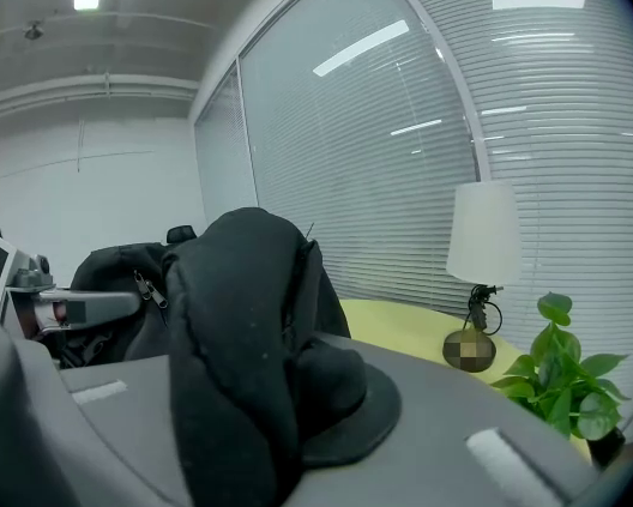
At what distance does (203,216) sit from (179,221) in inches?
11.47

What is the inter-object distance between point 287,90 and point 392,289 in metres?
1.077

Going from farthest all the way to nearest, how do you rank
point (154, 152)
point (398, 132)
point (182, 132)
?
point (182, 132), point (154, 152), point (398, 132)

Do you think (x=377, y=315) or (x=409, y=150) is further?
(x=377, y=315)

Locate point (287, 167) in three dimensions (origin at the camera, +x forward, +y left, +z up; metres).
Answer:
(0.864, 0.146, 0.447)

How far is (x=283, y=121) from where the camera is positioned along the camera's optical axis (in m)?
0.794

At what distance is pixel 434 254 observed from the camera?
1.875 feet

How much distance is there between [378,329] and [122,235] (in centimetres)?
236.7

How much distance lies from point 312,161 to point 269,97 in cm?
53.0

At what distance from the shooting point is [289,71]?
0.672m

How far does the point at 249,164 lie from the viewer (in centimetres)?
103.5

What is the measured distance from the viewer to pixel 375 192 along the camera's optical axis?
64.2cm

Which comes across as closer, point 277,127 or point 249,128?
point 277,127

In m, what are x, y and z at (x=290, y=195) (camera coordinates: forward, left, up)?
(0.904, 0.131, 0.300)

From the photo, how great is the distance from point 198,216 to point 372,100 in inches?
81.07

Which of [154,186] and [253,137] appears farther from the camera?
[154,186]

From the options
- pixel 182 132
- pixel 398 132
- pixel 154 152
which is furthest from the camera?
pixel 182 132

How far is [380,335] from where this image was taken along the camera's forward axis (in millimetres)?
531

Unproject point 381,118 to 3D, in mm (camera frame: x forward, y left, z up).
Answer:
(538, -249, 475)

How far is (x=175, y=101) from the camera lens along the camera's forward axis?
1.467 metres

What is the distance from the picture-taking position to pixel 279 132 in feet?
2.720

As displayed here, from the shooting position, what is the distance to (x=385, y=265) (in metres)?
0.694

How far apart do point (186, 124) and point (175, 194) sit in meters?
1.002
